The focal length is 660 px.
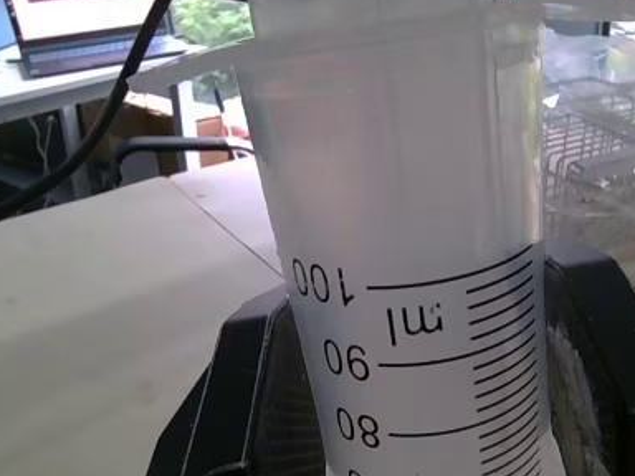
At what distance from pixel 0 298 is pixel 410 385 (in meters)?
0.424

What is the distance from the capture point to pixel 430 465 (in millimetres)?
80

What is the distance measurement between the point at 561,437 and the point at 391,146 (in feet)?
0.147

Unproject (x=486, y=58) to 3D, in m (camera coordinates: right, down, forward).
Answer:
(0.018, -0.019, 0.069)

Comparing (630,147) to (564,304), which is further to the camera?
(630,147)

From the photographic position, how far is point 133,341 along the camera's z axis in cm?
39.5

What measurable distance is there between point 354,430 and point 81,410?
0.292 meters

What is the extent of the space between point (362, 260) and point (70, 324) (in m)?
0.376

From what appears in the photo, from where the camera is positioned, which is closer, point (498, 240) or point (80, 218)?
point (498, 240)

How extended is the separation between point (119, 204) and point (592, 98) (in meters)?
0.396

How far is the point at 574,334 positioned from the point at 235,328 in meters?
0.040

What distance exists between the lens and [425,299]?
7.3 cm

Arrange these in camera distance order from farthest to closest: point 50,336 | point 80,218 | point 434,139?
1. point 80,218
2. point 50,336
3. point 434,139

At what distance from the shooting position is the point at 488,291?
0.075 metres

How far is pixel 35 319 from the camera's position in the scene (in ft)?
1.365

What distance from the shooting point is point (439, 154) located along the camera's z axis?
0.069 meters

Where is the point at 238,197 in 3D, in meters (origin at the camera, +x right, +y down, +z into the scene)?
(-0.070, -0.036, 0.596)

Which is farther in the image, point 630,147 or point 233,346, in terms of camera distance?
point 630,147

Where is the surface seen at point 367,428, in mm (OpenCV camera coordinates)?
(6, 24, 81)

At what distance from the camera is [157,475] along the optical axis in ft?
0.210

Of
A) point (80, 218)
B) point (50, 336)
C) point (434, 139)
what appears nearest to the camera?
point (434, 139)

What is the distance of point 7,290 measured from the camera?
44.8cm

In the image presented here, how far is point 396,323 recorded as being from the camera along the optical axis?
0.074m
